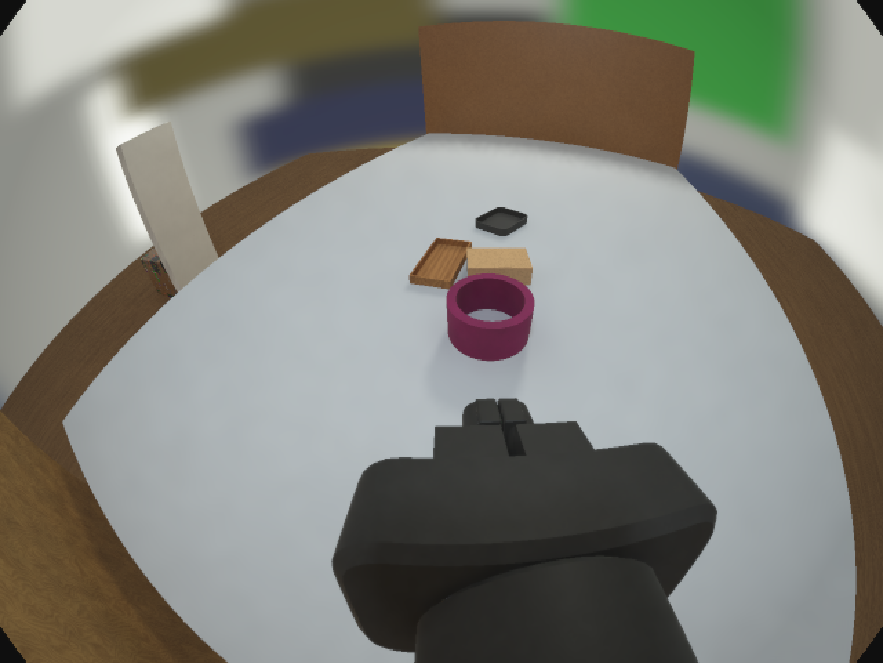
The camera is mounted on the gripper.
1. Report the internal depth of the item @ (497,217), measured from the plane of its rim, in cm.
1.2 cm
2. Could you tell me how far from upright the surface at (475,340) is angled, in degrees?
0 degrees
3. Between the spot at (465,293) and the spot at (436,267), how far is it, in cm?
12.0 cm
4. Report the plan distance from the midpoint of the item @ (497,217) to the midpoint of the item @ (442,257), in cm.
17.9 cm
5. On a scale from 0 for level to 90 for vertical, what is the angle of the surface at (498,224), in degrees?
6 degrees
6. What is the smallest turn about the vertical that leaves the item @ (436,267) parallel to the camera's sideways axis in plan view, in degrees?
71 degrees
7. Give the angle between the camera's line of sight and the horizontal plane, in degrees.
44 degrees
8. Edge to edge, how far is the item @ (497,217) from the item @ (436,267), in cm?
6.7 cm
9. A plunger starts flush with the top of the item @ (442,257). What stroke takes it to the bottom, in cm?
1.1 cm
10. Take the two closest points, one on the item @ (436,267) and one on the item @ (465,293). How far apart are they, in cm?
4.5 cm
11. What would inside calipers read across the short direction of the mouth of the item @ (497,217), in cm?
6.6 cm
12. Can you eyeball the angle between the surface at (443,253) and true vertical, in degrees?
90 degrees
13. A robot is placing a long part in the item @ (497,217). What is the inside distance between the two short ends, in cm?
8.6 cm
